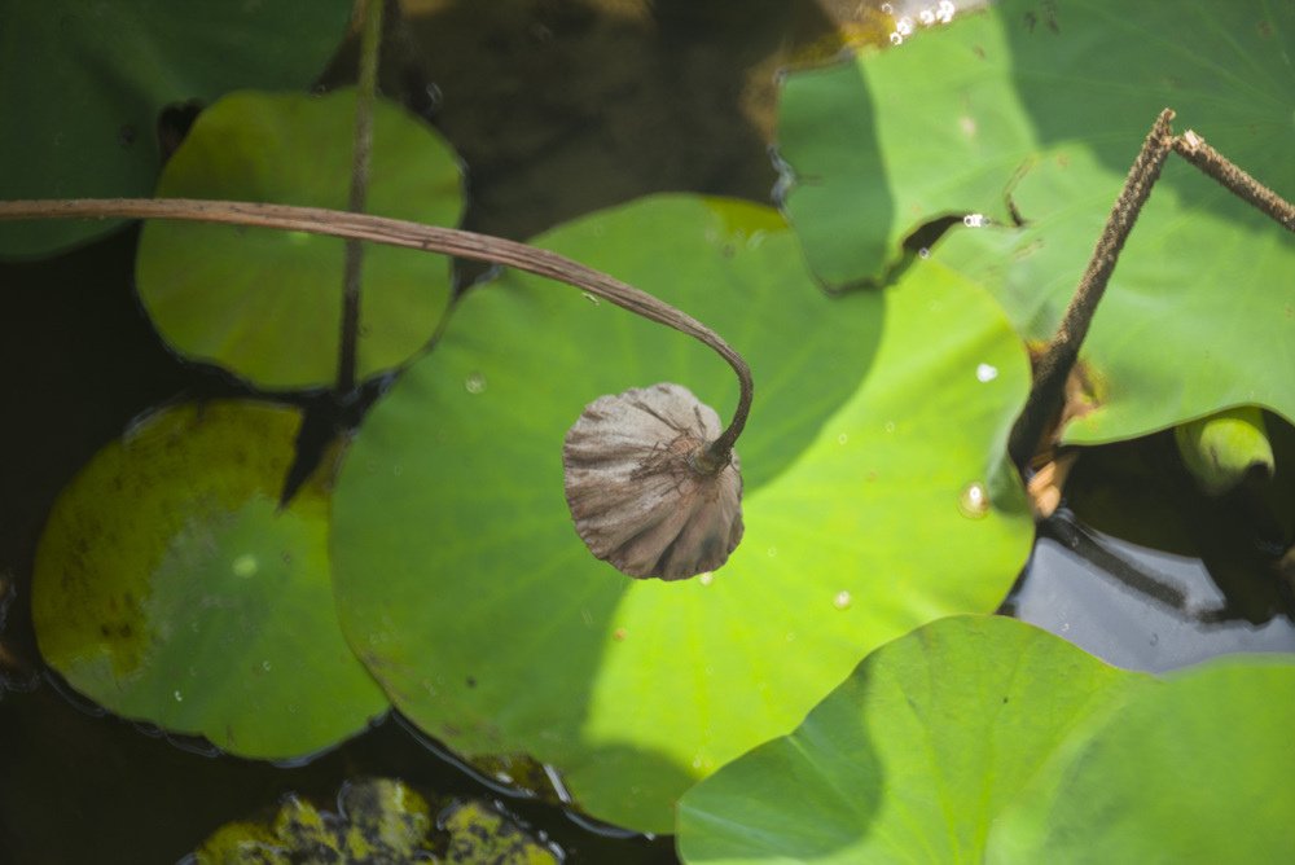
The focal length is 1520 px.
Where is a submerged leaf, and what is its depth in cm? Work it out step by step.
Position in the image: (202, 585)
Edges: (119, 440), (298, 756)
Size in the image = sqrt((298 - 119)**2 + (756 - 440)**2) = 363 px
Real size ~ 19.8 cm
Depth = focal length * real size / size in the image = 1520 * 19.8 / 363 = 82.9 cm
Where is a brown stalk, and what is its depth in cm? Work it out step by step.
Position in the image: (1088, 295)
Edges: (1015, 464), (1171, 109)
Size in the image = sqrt((1171 - 1015)**2 + (464 - 109)**2) = 388 px
Real size ~ 19.6 cm
Depth = focal length * real size / size in the image = 1520 * 19.6 / 388 = 76.8 cm
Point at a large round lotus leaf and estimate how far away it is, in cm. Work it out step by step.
Position in the image: (810, 506)
Edges: (349, 636), (1022, 356)
Size in the image = sqrt((1022 - 349)**2 + (636 - 356)**2) = 729 px
Real size ~ 39.0 cm
Depth = focal length * real size / size in the image = 1520 * 39.0 / 729 = 81.3 cm
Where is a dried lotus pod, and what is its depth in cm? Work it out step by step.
Position in the image: (653, 484)
Edges: (606, 396), (699, 572)
Size in the image = sqrt((699 - 606)**2 + (572 - 396)**2) = 199 px
Real size ~ 9.0 cm
Depth = focal length * real size / size in the image = 1520 * 9.0 / 199 = 68.7 cm
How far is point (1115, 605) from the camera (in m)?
0.874
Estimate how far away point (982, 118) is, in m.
0.864
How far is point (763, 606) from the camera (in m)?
0.790
